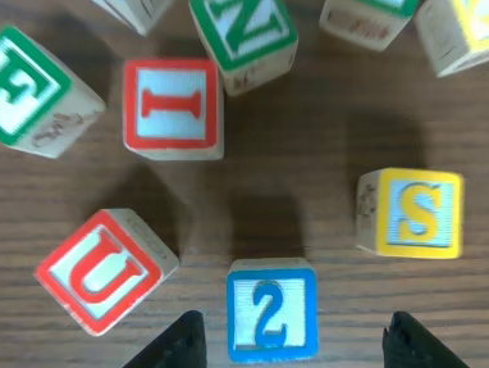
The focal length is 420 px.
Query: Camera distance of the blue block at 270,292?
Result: Looks like 13.7 cm.
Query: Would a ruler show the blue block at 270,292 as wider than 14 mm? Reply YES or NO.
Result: YES
